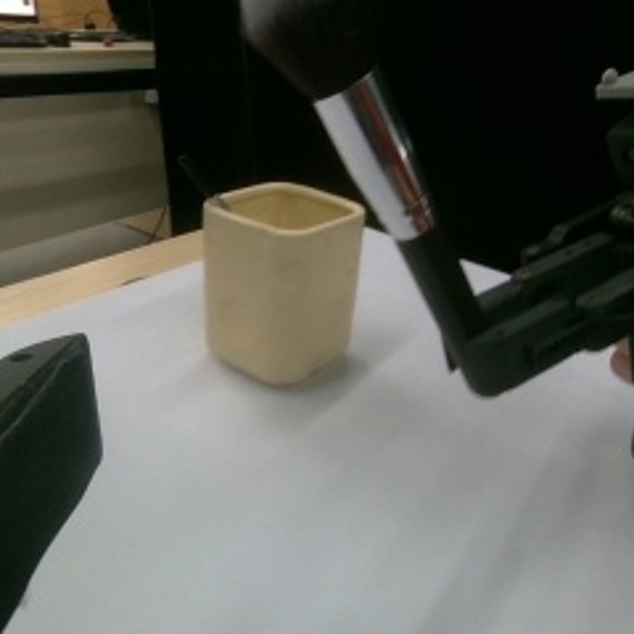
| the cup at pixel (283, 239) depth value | 32 centimeters |
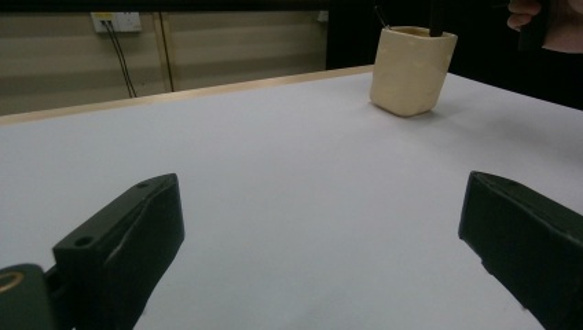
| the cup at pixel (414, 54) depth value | 38 centimeters |
